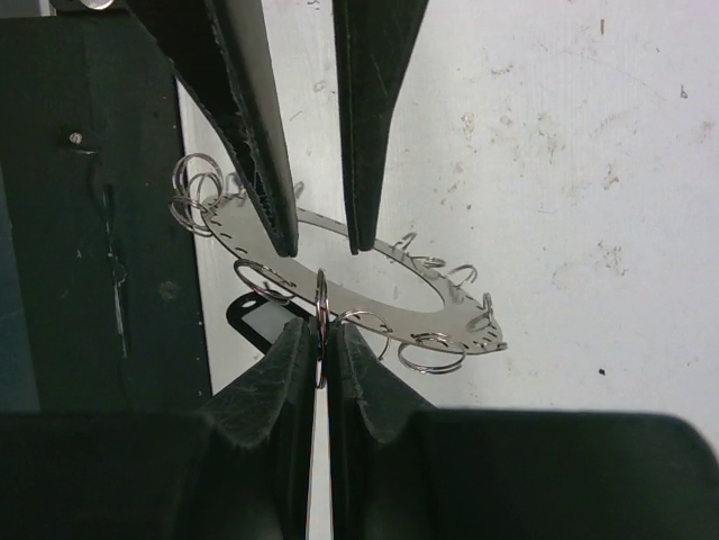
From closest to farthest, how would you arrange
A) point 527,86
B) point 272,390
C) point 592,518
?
point 592,518 < point 272,390 < point 527,86

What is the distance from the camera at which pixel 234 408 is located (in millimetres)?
79

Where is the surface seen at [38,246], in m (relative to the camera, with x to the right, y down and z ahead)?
(-0.243, -0.017, 0.353)

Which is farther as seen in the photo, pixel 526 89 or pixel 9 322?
pixel 526 89

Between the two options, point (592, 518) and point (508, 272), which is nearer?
point (592, 518)

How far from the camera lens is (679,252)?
1.467 ft

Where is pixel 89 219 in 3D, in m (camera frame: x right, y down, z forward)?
(-0.205, -0.038, 0.357)

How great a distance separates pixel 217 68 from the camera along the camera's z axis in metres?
0.08

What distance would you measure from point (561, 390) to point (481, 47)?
0.30m

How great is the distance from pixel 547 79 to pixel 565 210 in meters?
0.11

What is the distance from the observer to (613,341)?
44.6 cm

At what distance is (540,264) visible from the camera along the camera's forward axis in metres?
0.42

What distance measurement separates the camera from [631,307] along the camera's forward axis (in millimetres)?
445

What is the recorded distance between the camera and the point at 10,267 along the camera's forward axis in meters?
0.35

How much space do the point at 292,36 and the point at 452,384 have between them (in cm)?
31.0

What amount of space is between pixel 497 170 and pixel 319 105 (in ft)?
0.51

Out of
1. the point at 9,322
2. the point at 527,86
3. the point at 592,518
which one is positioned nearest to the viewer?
the point at 592,518

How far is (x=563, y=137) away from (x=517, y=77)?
0.210 ft

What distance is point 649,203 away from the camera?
0.44 meters

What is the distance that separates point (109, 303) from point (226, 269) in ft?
0.31

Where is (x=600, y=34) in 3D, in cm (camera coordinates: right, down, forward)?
(19.9, -19.5, 41.2)

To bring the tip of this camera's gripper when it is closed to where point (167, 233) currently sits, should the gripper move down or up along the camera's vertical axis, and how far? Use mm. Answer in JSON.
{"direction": "up", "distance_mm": 46}

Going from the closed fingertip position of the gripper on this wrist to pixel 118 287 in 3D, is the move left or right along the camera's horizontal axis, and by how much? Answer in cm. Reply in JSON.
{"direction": "left", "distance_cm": 17.5}

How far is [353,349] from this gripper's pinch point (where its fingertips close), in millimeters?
35

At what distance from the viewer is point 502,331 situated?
0.43 meters

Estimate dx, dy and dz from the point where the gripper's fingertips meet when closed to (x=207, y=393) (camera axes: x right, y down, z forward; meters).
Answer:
(-0.112, 0.082, 0.239)

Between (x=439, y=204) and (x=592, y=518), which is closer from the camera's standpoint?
(x=592, y=518)
